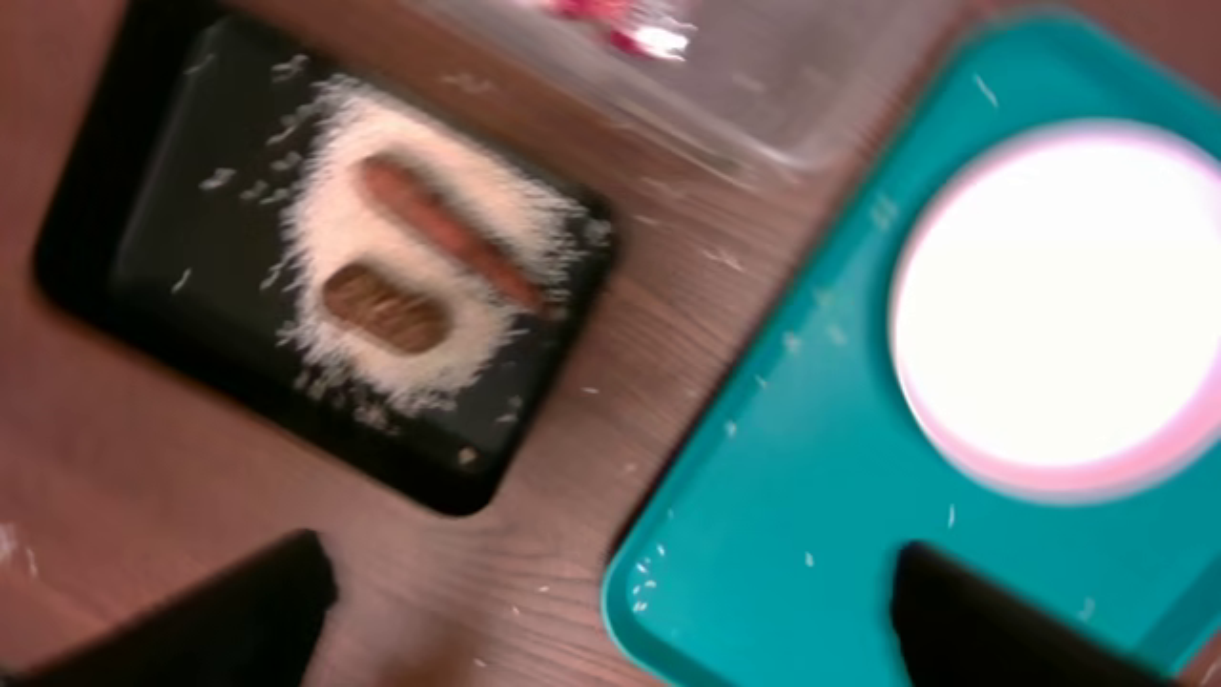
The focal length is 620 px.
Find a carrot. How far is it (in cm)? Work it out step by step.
Pixel: (401, 191)
Endpoints: (360, 163), (539, 290)
Apparent size = sqrt((539 - 360)**2 + (290 - 163)**2) = 219 px
True size ~ 11.0 cm
Depth = focal length * true size / apparent size = 620 * 11.0 / 219 = 31.1 cm
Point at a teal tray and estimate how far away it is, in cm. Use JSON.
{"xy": [811, 479], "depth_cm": 35.4}
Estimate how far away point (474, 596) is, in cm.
37.7
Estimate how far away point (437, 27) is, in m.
0.327
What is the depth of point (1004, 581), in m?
0.359
